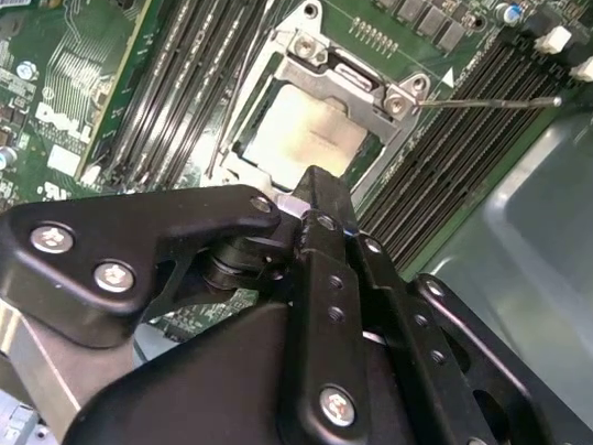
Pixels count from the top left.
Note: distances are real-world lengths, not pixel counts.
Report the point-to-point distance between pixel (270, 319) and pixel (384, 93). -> 139 millimeters.
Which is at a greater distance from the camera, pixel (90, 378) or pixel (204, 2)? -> Pixel (204, 2).
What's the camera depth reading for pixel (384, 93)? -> 191 millimeters.
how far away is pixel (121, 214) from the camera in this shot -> 82 millimeters.
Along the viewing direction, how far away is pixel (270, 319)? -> 83 millimeters.
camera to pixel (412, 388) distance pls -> 79 millimeters.
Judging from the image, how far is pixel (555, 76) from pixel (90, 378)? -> 200 millimeters.
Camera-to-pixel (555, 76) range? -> 181 millimeters.
